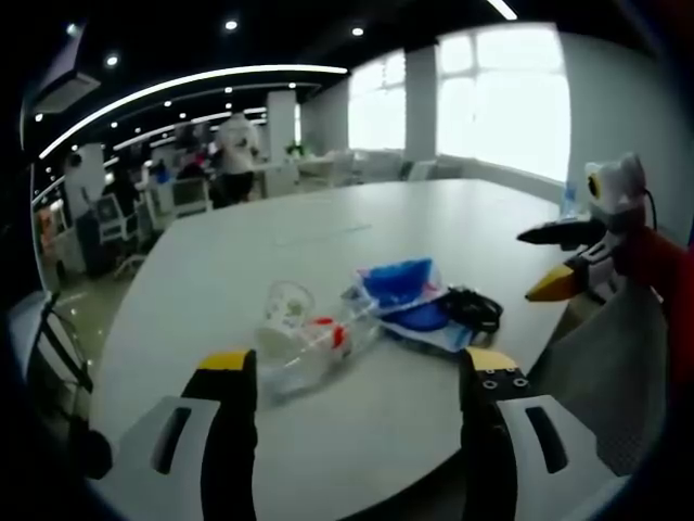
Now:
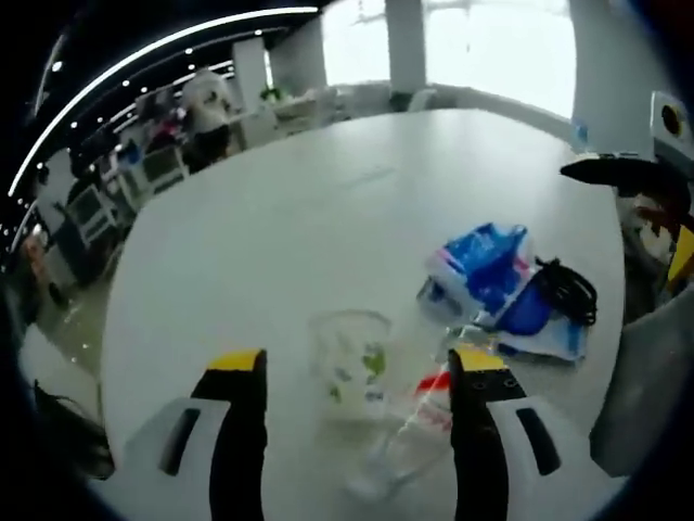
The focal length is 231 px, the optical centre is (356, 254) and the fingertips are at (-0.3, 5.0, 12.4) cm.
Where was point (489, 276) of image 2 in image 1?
[389, 286]
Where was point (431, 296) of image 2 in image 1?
[351, 297]
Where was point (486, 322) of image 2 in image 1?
[374, 312]
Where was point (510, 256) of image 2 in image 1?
[418, 280]
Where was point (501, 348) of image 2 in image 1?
[388, 332]
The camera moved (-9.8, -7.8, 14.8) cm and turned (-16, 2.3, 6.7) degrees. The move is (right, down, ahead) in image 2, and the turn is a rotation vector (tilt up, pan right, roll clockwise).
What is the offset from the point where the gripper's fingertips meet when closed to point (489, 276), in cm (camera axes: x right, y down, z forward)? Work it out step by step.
In image 1: (389, 286)
Lens distortion: too large to triangulate
Estimated depth: about 20.7 cm
Right of the camera: about 13.6 cm
Down from the camera: about 2.2 cm
Offset = (right, down, depth) - fingertips = (13.6, 2.2, 20.7) - (-0.3, 5.0, 12.4) = (13.9, -2.8, 8.3) cm
Would the fingertips close on that exact spot? no
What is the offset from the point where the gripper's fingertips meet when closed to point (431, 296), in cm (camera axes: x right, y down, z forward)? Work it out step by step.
In image 1: (351, 297)
Lens distortion: small
Corrected for the turn = (351, 297) rotated by (16, -2.3, -6.7) degrees = (343, 233)
Parallax in x = 343 - 431 = -88 px
Pixels from centre = 343 - 356 = -13 px
Depth = (focal length * move right - pixels from centre * move ahead) / parallax = (231 * (-9.8) - (-13) * 14.8) / (-88) = (-2263.8 - (-192.4)) / (-88) = -2071.4 / (-88) = 23.5 cm
Right of the camera: about 8.0 cm
Down from the camera: about 4.5 cm
Offset = (right, down, depth) - fingertips = (8.0, 4.5, 23.5) - (-0.3, 5.0, 12.4) = (8.3, -0.5, 11.1) cm
Would the fingertips close on that exact spot? no
